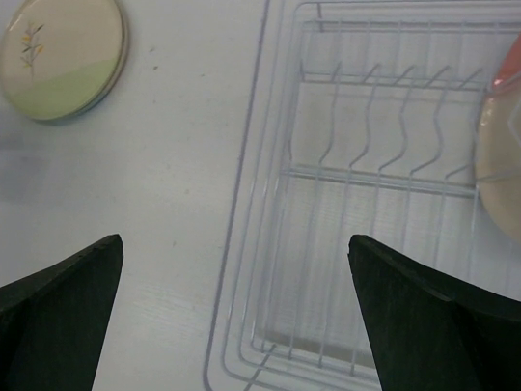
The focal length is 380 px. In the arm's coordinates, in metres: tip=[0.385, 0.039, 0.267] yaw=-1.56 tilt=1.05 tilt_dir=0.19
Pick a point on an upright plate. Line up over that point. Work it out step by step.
Upright plate: at (512, 164)
Where the gripper would land: (314, 251)
Gap right in the picture: about 0.189 m
Gap up in the picture: about 0.076 m
Picture right, in the arm's axes = (cos(yaw), sin(yaw)) = (cos(-1.56), sin(-1.56)) = (0.011, -1.000)
Picture up, in the arm's axes = (-sin(yaw), cos(yaw)) = (1.000, 0.011)
Move = gap right * picture right + gap up * picture up = 0.189 * (0.011, -1.000) + 0.076 * (1.000, 0.011) = (0.078, -0.188) m
Target = tip + move = (0.385, 0.039) + (0.078, -0.188) = (0.463, -0.149) m
Length of the move = sqrt(0.078^2 + (-0.188)^2) = 0.204 m
Lined up to begin with (within 0.02 m)? 0.204 >= 0.02, so no
